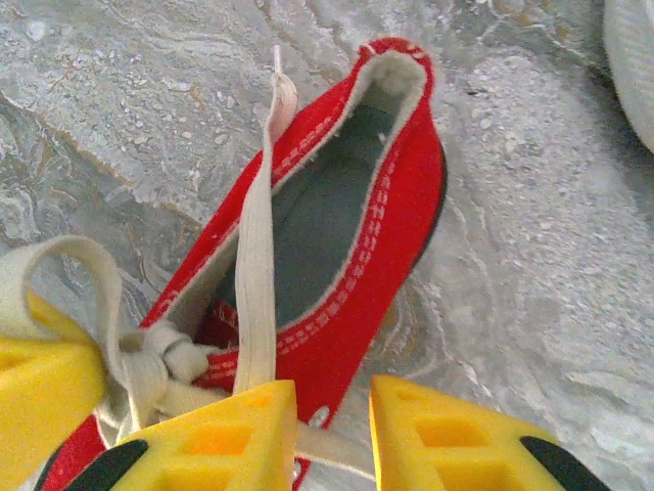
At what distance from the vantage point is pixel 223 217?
0.131 metres

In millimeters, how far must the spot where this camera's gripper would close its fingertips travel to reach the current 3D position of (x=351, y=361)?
22

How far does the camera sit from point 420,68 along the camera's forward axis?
3.49 inches

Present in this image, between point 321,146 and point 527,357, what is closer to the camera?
point 321,146

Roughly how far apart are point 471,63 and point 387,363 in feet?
0.408

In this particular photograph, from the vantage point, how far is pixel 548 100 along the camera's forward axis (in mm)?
154

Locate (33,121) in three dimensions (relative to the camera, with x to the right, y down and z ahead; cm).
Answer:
(-14.2, -6.0, 19.0)

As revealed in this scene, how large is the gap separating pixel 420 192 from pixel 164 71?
0.457 feet

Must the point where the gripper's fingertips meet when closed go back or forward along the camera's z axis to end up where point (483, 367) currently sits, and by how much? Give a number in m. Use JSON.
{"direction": "forward", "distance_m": 0.056}

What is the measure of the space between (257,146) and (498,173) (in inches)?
3.90

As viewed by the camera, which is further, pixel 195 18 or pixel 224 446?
pixel 195 18

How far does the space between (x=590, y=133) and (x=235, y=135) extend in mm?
142

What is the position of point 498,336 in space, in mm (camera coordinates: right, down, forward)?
(64, 34, 150)

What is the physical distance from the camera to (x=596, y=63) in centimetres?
15.3

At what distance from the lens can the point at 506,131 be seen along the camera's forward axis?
0.156m

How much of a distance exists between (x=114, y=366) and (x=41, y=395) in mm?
14

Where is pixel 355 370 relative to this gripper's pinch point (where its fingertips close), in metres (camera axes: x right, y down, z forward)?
(0.007, 0.002, 0.026)

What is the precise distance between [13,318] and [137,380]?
0.028 meters

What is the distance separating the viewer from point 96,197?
0.593 ft

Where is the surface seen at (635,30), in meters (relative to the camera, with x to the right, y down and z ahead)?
(0.099, -0.070, 0.128)

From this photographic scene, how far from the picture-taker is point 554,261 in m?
0.149

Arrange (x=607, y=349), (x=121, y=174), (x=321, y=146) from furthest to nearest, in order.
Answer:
1. (x=121, y=174)
2. (x=607, y=349)
3. (x=321, y=146)

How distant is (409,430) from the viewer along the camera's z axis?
67 mm

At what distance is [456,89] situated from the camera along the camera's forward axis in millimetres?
160

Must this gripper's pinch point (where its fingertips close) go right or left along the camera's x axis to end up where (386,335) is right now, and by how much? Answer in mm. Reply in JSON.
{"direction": "right", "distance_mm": 22}

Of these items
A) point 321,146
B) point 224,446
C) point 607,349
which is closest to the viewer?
point 224,446

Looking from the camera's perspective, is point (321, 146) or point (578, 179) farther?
point (578, 179)
